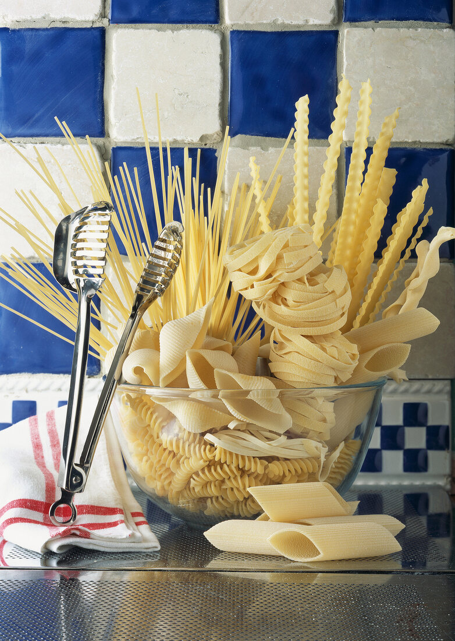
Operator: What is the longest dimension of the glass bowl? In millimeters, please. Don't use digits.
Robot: One hundred ninety-nine millimetres
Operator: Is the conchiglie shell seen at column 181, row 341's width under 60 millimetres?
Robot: Yes
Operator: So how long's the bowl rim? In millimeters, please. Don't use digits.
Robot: Two hundred nine millimetres
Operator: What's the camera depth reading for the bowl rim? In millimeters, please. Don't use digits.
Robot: Six hundred ninety-five millimetres
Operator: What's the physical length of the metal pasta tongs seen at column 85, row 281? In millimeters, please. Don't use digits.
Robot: Two hundred forty-six millimetres
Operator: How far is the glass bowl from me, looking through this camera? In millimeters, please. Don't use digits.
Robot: Six hundred ninety-seven millimetres
